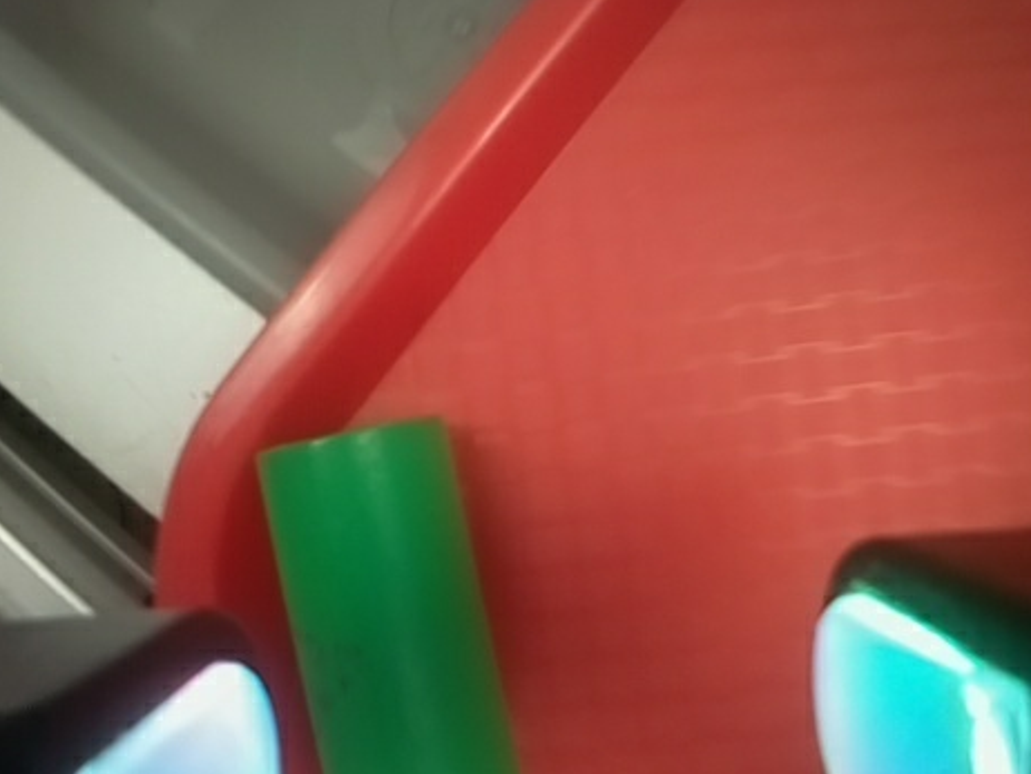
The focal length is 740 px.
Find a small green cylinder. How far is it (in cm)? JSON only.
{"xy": [364, 505], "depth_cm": 11.3}
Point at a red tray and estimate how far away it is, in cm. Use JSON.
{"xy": [777, 264], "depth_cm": 13.9}
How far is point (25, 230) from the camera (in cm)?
15.8
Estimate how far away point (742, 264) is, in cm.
13.9
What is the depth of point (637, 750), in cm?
13.4
